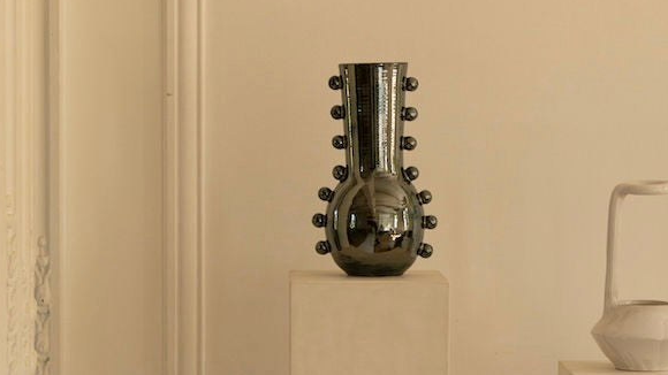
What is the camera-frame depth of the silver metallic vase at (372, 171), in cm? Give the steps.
Edge pixels: (375, 62), (373, 278)
Real size parallel to the image plane ≈ 36.2 cm
Apparent size = √((375 − 373)² + (278 − 62)²) = 216 px
Focal length ≈ 1670 px
Distance = focal length × real size / apparent size = 1670 × 36.2 / 216 = 279.9 cm
